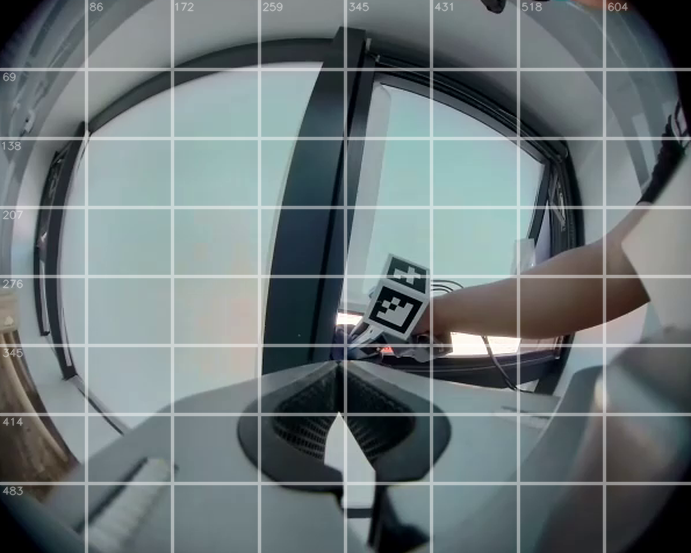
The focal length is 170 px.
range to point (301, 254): 25 cm
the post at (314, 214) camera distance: 25 cm
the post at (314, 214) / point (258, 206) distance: 22 cm
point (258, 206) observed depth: 38 cm
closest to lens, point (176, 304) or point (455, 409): point (455, 409)
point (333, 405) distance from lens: 10 cm
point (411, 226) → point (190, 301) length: 72 cm
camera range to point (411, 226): 55 cm
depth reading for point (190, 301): 40 cm
